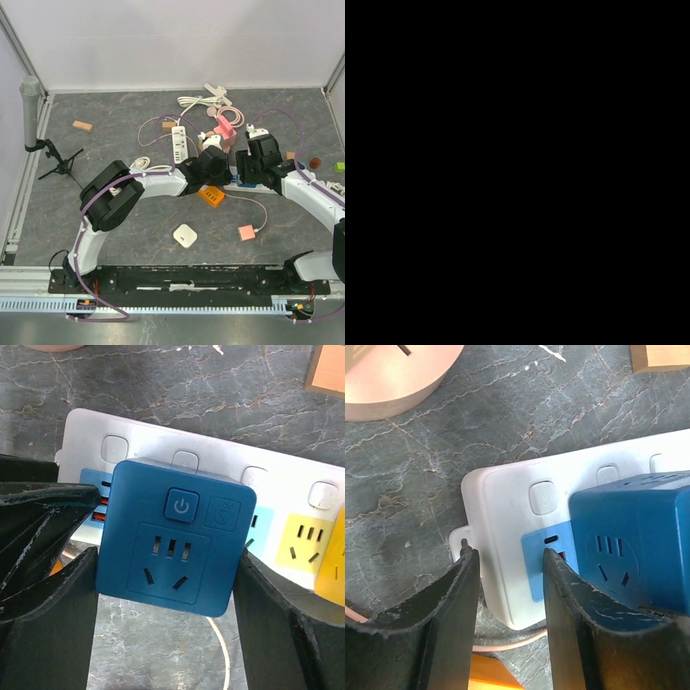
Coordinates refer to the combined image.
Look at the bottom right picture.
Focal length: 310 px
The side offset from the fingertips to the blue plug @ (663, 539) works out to 5 centimeters right.
